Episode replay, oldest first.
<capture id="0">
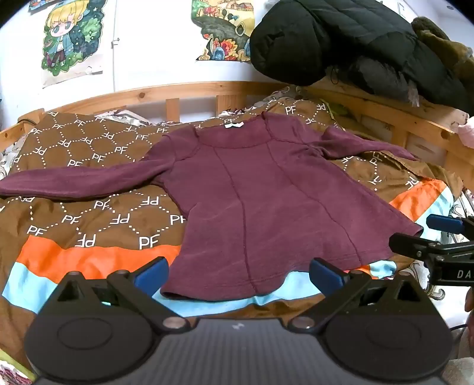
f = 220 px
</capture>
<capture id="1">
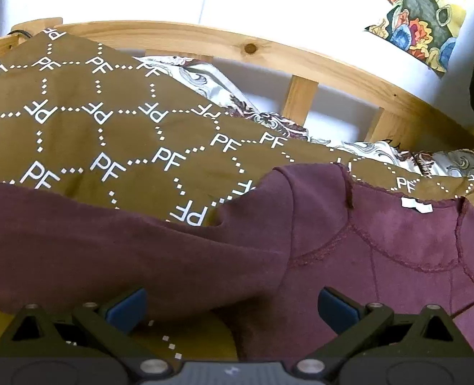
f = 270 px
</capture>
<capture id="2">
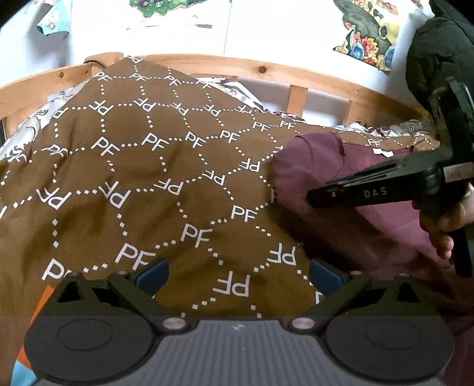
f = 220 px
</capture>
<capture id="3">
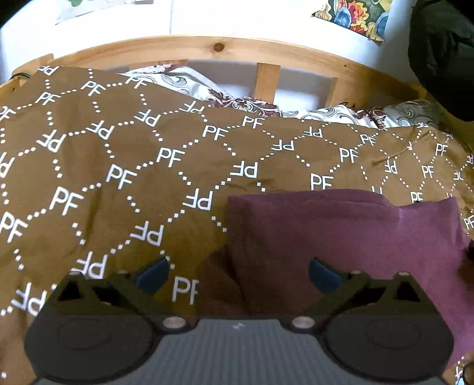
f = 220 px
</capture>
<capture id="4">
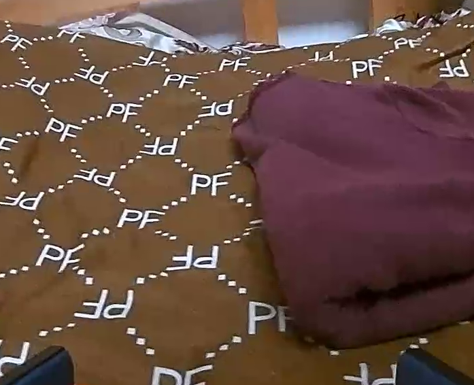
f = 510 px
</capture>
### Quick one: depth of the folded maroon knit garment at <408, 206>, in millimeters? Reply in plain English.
Around 244 millimeters.

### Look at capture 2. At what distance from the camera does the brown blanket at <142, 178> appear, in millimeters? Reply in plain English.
Roughly 239 millimeters.

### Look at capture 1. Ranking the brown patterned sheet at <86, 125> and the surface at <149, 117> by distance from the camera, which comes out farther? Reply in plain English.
Looks like the surface at <149, 117>.

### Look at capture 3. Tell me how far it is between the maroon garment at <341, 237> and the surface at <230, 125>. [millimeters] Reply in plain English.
The distance is about 219 millimeters.

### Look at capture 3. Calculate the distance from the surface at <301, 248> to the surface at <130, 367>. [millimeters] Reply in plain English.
206 millimeters

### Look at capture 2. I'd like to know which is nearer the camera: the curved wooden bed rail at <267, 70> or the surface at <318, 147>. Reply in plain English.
Looks like the surface at <318, 147>.

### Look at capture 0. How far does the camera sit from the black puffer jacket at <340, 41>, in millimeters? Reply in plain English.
Approximately 436 millimeters.

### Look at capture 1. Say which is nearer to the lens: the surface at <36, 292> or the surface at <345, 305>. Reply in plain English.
Looks like the surface at <345, 305>.

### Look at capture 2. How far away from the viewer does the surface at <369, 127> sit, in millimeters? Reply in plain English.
Close to 530 millimeters.

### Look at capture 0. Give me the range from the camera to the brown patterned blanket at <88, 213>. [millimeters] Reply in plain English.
319 millimeters or so.

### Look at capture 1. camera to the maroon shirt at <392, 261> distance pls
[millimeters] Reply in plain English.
About 260 millimeters from the camera.

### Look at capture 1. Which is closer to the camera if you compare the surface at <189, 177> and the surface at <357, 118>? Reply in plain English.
Going with the surface at <189, 177>.

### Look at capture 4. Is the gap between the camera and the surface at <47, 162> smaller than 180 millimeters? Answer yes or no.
no

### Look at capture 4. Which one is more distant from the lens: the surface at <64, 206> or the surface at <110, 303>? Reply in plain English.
Farther: the surface at <64, 206>

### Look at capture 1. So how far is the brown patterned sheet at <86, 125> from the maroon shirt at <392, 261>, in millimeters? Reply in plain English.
Around 368 millimeters, point to point.

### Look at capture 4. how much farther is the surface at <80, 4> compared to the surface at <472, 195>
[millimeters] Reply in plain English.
Just about 403 millimeters.

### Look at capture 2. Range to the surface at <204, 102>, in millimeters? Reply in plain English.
Estimated at 390 millimeters.

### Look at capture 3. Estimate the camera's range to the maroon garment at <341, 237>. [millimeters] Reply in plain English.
Somewhere near 239 millimeters.

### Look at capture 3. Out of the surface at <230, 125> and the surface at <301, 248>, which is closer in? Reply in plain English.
The surface at <301, 248> is nearer the lens.

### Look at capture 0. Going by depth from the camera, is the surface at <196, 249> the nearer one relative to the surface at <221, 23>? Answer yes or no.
yes

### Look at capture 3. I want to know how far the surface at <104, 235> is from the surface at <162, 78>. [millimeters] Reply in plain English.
It's about 291 millimeters.

